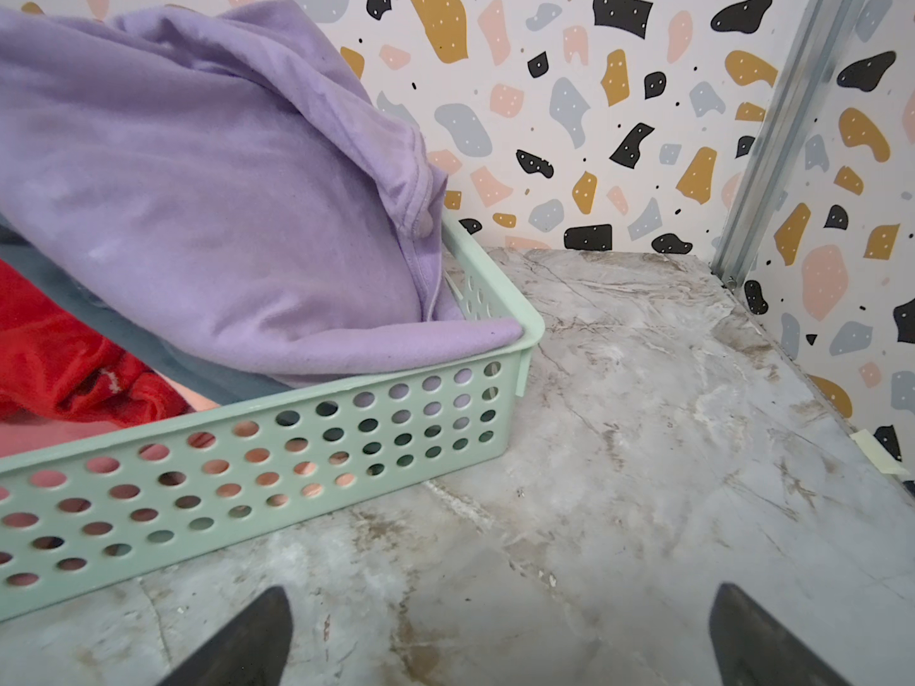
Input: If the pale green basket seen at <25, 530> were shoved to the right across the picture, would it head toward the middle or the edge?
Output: the middle
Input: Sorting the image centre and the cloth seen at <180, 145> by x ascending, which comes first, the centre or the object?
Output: the object
